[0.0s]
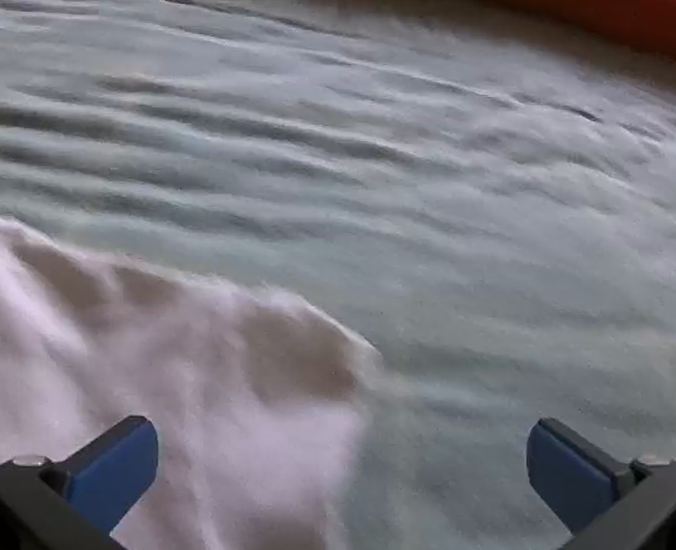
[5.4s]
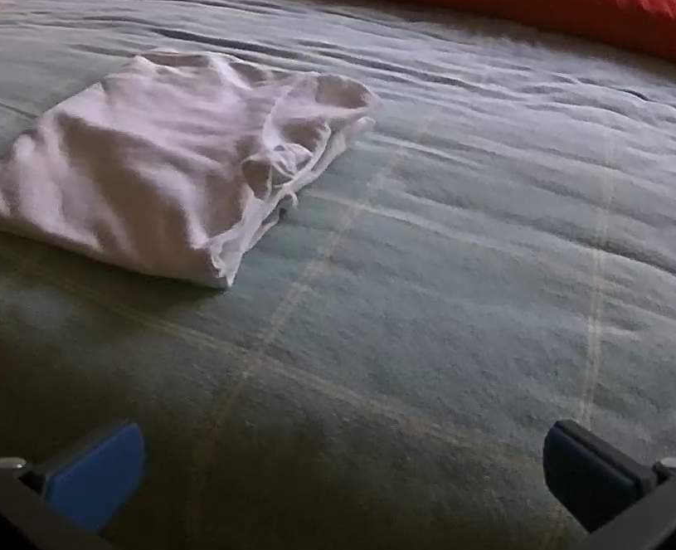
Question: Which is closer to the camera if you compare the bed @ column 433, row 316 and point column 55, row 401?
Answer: That's point column 55, row 401.

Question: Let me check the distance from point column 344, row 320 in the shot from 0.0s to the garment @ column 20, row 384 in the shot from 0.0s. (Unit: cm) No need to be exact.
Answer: It's about 15 centimeters.

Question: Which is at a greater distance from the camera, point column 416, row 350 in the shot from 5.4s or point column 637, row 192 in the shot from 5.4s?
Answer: It would be point column 637, row 192 in the shot from 5.4s.

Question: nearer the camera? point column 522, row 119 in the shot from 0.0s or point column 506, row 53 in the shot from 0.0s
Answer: Point column 522, row 119 in the shot from 0.0s, by the look of it.

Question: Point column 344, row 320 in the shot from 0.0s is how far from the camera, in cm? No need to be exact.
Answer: Approximately 29 centimeters.

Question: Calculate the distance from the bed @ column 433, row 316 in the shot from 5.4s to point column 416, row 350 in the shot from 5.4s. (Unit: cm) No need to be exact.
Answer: 3 centimeters

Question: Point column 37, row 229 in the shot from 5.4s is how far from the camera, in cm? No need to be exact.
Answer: Roughly 32 centimeters.

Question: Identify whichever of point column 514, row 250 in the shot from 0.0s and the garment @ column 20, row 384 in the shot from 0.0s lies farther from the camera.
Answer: It's point column 514, row 250 in the shot from 0.0s.

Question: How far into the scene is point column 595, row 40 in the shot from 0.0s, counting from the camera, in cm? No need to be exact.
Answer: Depth: 65 centimeters.

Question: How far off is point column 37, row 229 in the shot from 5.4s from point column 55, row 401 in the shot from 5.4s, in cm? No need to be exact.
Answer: Estimated: 11 centimeters.

